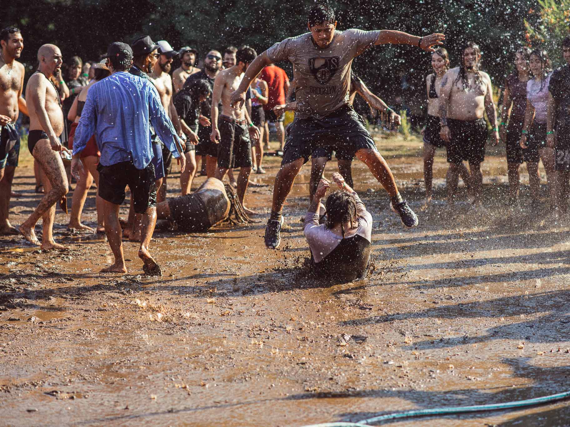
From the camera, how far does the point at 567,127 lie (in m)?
15.5

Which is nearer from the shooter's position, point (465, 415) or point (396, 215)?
point (465, 415)

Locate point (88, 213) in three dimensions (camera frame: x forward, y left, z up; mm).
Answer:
(18879, 2700, 0)

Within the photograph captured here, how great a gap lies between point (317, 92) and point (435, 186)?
10.1m

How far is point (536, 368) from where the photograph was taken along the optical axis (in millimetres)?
7818

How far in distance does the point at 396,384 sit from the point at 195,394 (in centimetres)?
109

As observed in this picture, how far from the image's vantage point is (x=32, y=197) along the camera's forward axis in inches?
856

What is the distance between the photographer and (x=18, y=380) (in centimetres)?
767

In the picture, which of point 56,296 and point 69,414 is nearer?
point 69,414

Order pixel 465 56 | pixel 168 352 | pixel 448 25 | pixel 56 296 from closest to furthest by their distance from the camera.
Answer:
pixel 168 352
pixel 56 296
pixel 465 56
pixel 448 25

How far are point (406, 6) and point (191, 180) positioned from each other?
633 inches

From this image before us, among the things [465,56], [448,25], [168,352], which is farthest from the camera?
[448,25]

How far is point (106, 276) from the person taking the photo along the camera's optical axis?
12223mm

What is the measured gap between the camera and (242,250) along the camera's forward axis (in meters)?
14.3

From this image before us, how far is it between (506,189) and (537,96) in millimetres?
4384

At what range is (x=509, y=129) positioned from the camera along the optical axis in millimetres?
17589

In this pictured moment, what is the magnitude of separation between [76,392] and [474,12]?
27027mm

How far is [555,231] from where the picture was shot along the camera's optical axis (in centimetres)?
1494

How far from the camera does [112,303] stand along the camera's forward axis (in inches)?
419

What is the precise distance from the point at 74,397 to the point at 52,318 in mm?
2794

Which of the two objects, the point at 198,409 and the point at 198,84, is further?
the point at 198,84

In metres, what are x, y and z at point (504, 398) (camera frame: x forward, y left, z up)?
(7.07, -1.13, -0.95)

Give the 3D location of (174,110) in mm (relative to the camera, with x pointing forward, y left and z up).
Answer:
(15603, 1249, 1168)
